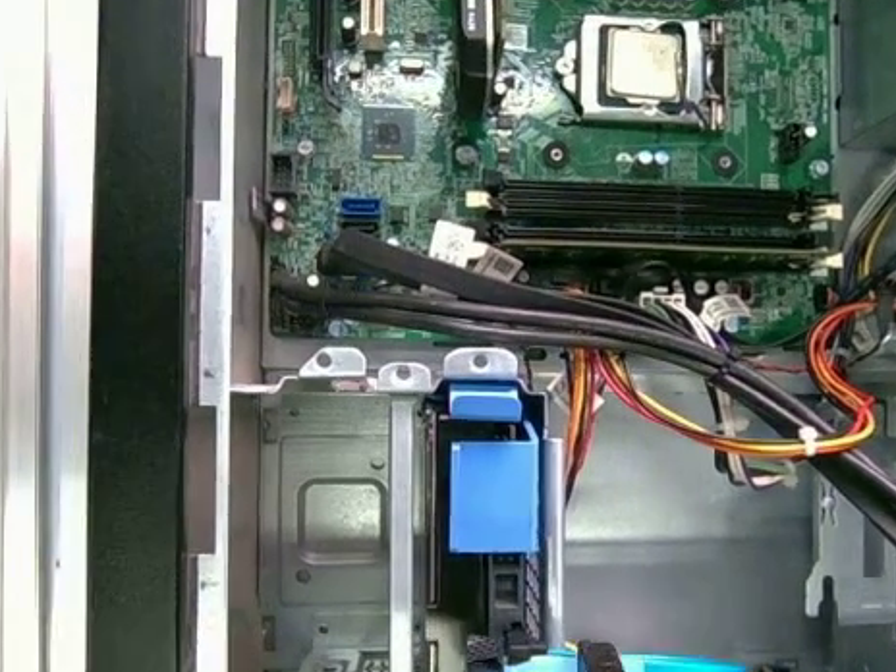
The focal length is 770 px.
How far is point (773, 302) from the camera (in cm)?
33.6
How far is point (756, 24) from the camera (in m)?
0.337
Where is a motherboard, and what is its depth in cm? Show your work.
Location: (572, 91)
Endpoints: (269, 119), (829, 119)
Apparent size = 829 - 269 = 560 px
True size ≈ 24.4 cm
Depth = focal length * true size / apparent size = 770 * 24.4 / 560 = 33.5 cm
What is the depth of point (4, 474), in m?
0.314
